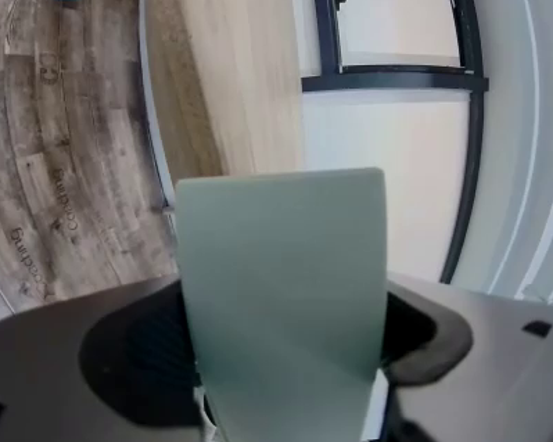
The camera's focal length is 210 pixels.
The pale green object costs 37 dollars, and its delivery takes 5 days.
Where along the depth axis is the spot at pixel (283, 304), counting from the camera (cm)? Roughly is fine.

7

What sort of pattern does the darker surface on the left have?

It has a weathered wood-plank pattern with dark lettering printed on it.

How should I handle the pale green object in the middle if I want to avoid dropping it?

Grip it firmly by both sides.

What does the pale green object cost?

The pale green object costs 37 dollars.

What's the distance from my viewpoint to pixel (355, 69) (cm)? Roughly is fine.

76

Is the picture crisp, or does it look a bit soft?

The picture looks rather soft, with little fine detail on the nearest things.

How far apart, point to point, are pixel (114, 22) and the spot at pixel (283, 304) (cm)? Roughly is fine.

106

